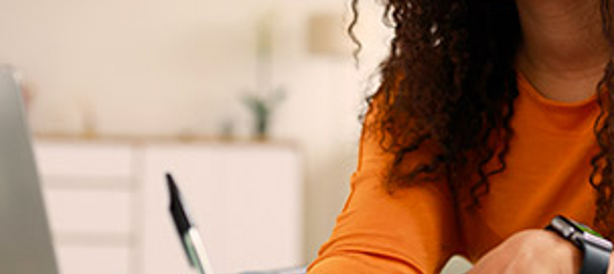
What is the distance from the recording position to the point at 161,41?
6.43 meters

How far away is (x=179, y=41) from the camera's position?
6439 millimetres

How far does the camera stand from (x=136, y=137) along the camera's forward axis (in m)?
6.18

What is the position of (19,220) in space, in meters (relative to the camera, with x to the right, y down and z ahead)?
(-0.17, 0.05, 0.67)

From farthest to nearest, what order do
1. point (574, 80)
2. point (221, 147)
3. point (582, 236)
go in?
point (221, 147) > point (574, 80) > point (582, 236)

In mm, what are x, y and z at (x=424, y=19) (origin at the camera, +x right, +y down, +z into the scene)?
(137, -138, 1311)

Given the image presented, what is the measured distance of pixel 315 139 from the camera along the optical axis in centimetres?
658

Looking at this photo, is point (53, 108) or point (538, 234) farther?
point (53, 108)

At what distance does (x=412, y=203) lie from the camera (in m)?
1.19

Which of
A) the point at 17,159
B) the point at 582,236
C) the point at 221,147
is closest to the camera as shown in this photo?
the point at 17,159

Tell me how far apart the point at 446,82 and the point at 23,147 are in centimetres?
70

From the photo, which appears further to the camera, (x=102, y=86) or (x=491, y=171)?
(x=102, y=86)

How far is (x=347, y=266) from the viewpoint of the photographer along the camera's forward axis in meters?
1.09

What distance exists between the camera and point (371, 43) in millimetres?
6389

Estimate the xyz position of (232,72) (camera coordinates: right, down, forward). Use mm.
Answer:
(-437, -377, 6470)

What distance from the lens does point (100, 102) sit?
21.0ft

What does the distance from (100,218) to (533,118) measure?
4804 mm

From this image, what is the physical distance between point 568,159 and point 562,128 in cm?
4

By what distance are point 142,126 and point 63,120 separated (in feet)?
1.50

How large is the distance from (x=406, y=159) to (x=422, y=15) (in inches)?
7.3

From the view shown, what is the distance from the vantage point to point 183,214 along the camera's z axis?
2.09 ft

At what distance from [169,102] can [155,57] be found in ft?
0.89

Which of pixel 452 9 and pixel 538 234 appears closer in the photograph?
pixel 538 234
